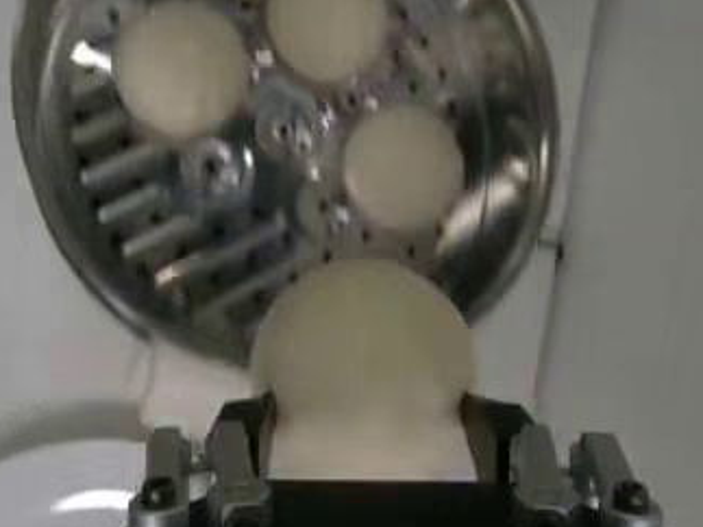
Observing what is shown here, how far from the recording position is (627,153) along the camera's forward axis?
620mm

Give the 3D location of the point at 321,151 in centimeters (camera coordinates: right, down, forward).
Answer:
(-1.9, -6.9, 43.4)

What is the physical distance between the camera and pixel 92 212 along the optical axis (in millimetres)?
389

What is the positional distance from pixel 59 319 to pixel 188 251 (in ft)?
0.542

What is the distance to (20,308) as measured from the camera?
0.504 m

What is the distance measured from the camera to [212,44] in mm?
416

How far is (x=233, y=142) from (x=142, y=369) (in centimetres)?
20.2

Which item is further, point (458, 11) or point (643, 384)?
point (643, 384)

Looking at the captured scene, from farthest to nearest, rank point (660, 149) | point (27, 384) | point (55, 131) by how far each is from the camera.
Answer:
1. point (660, 149)
2. point (27, 384)
3. point (55, 131)

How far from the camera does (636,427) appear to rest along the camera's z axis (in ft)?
1.708

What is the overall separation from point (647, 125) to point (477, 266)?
0.297m

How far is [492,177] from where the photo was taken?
415 mm

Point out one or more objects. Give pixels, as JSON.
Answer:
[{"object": "bun", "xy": [362, 358]}]

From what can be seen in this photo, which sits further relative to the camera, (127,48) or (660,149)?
(660,149)

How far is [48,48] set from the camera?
0.371 metres

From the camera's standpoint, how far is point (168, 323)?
343mm

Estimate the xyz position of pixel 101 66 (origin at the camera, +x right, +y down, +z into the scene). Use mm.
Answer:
(-144, -113, 401)

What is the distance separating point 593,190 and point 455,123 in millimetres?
268
